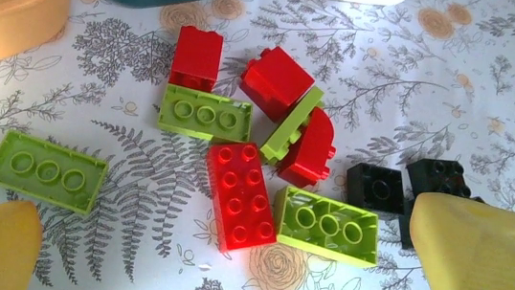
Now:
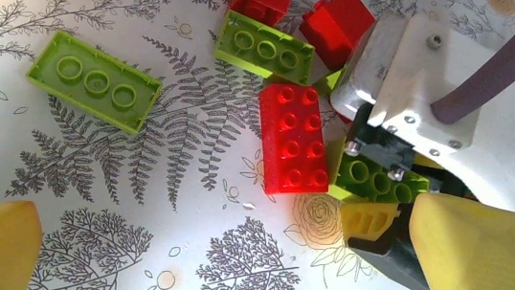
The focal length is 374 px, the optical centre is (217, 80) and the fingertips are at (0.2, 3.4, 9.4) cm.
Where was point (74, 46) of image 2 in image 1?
[25, 141]
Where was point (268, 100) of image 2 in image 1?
[212, 161]
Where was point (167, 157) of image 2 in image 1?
[122, 231]
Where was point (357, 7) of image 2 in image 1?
[285, 61]
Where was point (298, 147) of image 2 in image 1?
[240, 204]
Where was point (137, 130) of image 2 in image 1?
[88, 210]
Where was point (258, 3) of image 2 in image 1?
[191, 75]
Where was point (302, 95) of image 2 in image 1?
[240, 152]
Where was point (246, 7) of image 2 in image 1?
[183, 78]
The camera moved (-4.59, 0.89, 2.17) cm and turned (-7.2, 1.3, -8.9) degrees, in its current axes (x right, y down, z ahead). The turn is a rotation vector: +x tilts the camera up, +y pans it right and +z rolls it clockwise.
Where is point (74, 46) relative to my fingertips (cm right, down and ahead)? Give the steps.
Same point in image 1: (25, 141)
Lens distortion: small
Corrected for the turn = (25, 141) rotated by (7.2, -1.3, 8.9) degrees = (12, 63)
Shift in x = 12 − 74 = -62 px
Pixels from centre = 12 − 217 = -205 px
Depth = (focal length × move right − pixels from centre × move ahead) ÷ shift = (374 × (-4.59) − (-205) × 2.17) ÷ (-62) = (-1716.66 − (-444.85)) ÷ (-62) = -1271.81 ÷ (-62) = 20.5 cm
Right of the camera = (x − centre x) × depth ÷ focal length = (74 − 217) × 20.5 ÷ 374 = -7.8 cm
Down from the camera = (y − centre y) × depth ÷ focal length = (46 − 80) × 20.5 ÷ 374 = -1.9 cm
From the fingertips = (right, down, depth) − fingertips = (-7.8, -1.9, 20.5) − (0.2, 3.4, 9.4) = (-8.0, -5.3, 11.1) cm
Between the fingers? no
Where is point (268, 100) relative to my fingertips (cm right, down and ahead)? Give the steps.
Same point in image 1: (212, 161)
Lens distortion: small
Corrected for the turn = (212, 161) rotated by (7.2, -1.3, 8.9) degrees = (195, 111)
Shift in x = 195 − 268 = -73 px
Pixels from centre = 195 − 217 = -22 px
Depth = (focal length × move right − pixels from centre × move ahead) ÷ shift = (374 × (-4.59) − (-22) × 2.17) ÷ (-73) = (-1716.66 − (-47.74)) ÷ (-73) = -1668.92 ÷ (-73) = 22.9 cm
Right of the camera = (x − centre x) × depth ÷ focal length = (268 − 217) × 22.9 ÷ 374 = 3.1 cm
Down from the camera = (y − centre y) × depth ÷ focal length = (100 − 80) × 22.9 ÷ 374 = 1.2 cm
From the fingertips = (right, down, depth) − fingertips = (3.1, 1.2, 22.9) − (0.2, 3.4, 9.4) = (2.9, -2.2, 13.5) cm
Between the fingers? no
